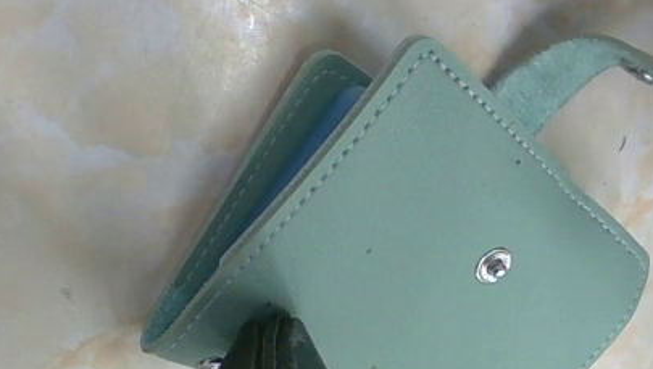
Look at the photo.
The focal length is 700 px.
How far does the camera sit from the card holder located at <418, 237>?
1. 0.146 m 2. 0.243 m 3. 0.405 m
1. 0.146 m
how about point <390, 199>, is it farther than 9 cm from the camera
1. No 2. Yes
2. Yes
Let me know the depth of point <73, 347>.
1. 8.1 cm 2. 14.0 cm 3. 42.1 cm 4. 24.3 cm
2. 14.0 cm
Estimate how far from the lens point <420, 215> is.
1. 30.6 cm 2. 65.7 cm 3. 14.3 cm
3. 14.3 cm
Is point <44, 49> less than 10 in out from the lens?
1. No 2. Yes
2. Yes
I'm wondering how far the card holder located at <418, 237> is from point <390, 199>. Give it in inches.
0.5 in.
